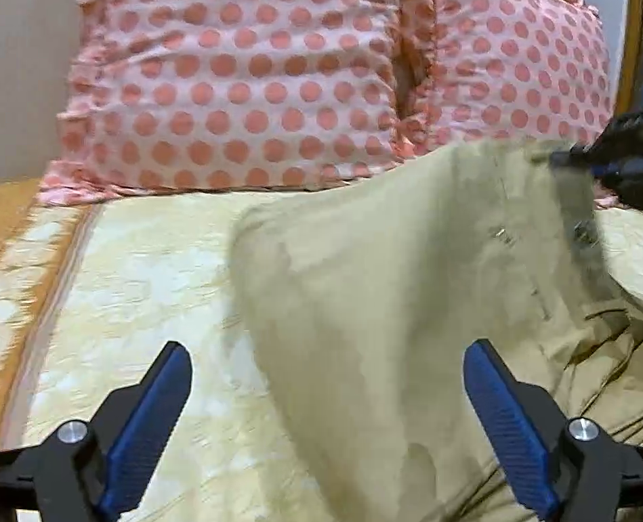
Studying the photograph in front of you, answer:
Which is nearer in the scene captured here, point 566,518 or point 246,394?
point 566,518

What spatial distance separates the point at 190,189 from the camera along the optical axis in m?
0.471

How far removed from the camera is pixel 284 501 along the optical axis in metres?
0.159

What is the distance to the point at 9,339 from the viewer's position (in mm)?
219

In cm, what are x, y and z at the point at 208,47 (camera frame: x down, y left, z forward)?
(-24.8, 13.4, 42.7)

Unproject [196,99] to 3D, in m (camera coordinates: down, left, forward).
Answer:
(-0.184, 0.145, 0.435)

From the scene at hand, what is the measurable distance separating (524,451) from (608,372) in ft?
0.687

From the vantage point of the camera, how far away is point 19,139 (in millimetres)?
496

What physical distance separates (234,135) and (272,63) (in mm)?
100

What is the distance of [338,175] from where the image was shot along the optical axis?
0.502m

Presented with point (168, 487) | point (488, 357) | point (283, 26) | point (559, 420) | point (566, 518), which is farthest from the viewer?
point (283, 26)

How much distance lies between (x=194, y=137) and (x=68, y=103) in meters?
0.251

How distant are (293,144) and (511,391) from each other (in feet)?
1.415

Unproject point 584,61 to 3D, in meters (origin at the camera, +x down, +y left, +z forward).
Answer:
(-0.326, -0.435, 0.526)

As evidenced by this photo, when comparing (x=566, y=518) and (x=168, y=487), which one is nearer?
(x=566, y=518)

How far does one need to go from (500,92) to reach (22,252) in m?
0.615

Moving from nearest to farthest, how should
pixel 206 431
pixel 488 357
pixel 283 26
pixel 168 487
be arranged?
1. pixel 488 357
2. pixel 168 487
3. pixel 206 431
4. pixel 283 26

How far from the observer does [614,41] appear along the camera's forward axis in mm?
684

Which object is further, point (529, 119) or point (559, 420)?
point (529, 119)

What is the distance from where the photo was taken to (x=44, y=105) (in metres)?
0.488

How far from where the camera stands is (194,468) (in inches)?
6.62

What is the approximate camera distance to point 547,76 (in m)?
0.511

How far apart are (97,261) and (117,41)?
28.6 cm
